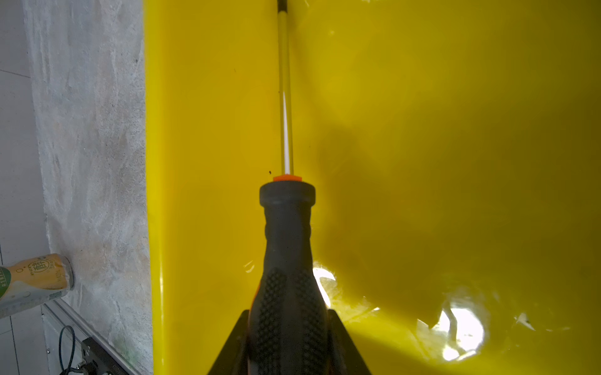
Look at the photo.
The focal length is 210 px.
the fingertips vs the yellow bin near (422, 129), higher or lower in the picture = lower
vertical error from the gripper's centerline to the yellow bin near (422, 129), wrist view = 69 mm up
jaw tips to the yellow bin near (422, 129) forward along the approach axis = 40 mm
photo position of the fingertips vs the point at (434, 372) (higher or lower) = higher
